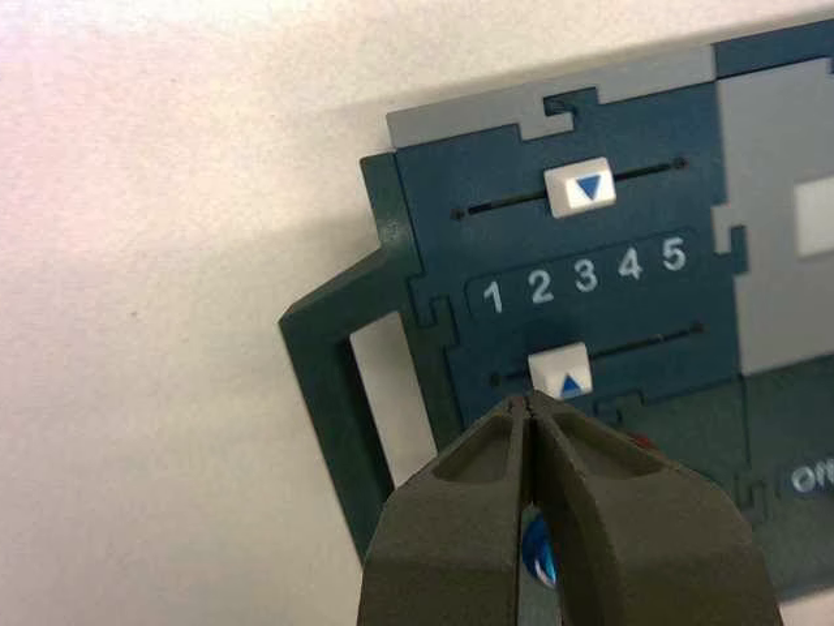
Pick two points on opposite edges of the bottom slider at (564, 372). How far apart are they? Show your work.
Real size ≈ 1.9 cm
Endpoints: (530, 381), (589, 366)
Size in pixels = sqrt((589 - 530)^2 + (381 - 366)^2) = 61 px
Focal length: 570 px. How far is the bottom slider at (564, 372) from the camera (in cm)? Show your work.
Depth = focal length * real size / size in pixels = 570 * 1.9 / 61 = 17.8 cm
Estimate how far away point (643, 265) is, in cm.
18.1
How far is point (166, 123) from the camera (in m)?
0.23
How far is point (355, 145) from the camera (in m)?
0.24
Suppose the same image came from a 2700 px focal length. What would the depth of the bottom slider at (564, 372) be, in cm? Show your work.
Depth = focal length * real size / size in pixels = 2700 * 1.9 / 61 = 84.1 cm
